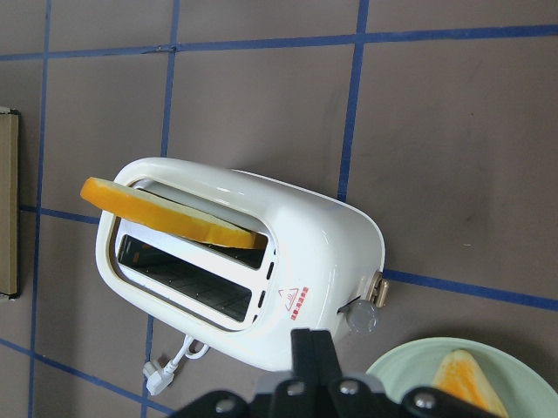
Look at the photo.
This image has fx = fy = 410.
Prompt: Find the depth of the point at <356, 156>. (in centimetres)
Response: Approximately 42 cm.

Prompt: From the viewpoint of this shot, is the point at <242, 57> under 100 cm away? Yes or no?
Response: yes

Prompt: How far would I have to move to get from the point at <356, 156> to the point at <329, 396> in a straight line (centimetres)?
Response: Around 34 cm, point to point.

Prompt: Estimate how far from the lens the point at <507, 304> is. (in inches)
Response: Maybe 15 in.

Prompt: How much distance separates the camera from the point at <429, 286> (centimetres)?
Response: The point at <429, 286> sits about 40 cm away.

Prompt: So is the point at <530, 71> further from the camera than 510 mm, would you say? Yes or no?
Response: no

